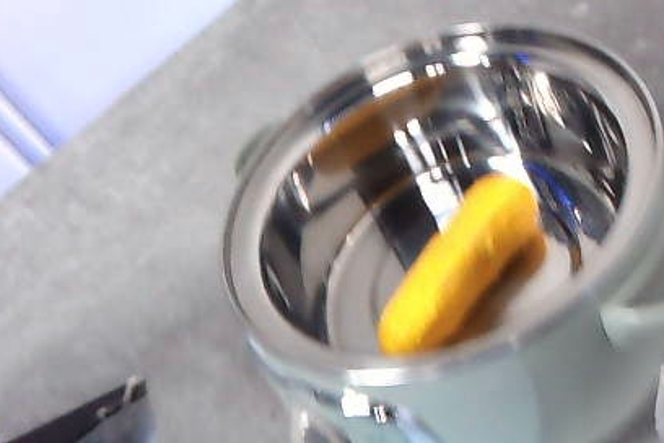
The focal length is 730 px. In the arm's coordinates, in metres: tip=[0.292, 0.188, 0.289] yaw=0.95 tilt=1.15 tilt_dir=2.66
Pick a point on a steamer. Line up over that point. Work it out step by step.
Steamer: at (480, 279)
Where the gripper would land: below the image
Offset right in the image: about -0.015 m
Offset up in the image: about 0.198 m
Image right, in the arm's axes = (cos(yaw), sin(yaw)) = (cos(0.95), sin(0.95)) = (0.582, 0.813)
Image up, in the arm's axes = (-sin(yaw), cos(yaw)) = (-0.813, 0.582)
Move = offset right * image right + offset up * image up = -0.015 * (0.582, 0.813) + 0.198 * (-0.813, 0.582) = (-0.170, 0.103) m
Target = tip + move = (0.292, 0.188) + (-0.170, 0.103) = (0.122, 0.291) m
Length of the move = sqrt((-0.170)^2 + 0.103^2) = 0.199 m
Lined up before the move (within 0.02 m)? 0.199 >= 0.02, so no
